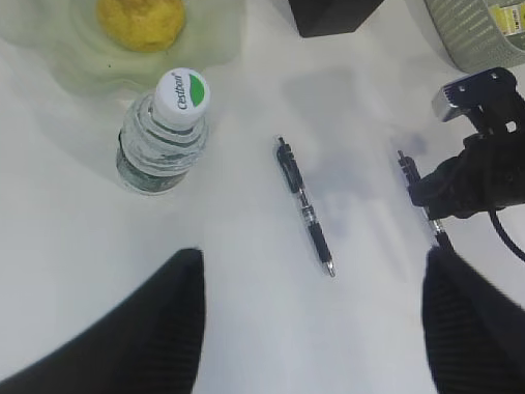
(1) Robot, how far are your fingertips from the black pen holder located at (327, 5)? Roughly is fine.
Solution: Roughly 0.43 m
(2) hmm, the yellow pear... left of my hand or right?
Solution: Left
(3) Give the along-axis distance from the fingertip plane to the yellow pear. Roughly is fine.
Solution: Roughly 0.35 m
